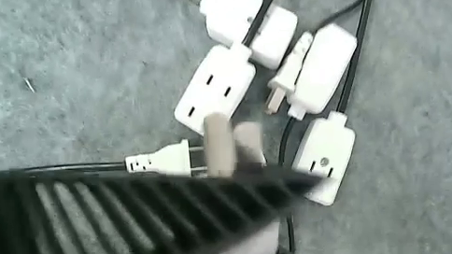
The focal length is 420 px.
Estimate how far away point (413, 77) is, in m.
0.279
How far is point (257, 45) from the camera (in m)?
0.250
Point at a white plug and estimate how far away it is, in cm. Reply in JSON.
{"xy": [326, 145], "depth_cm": 26.0}
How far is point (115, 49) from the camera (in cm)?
25.7
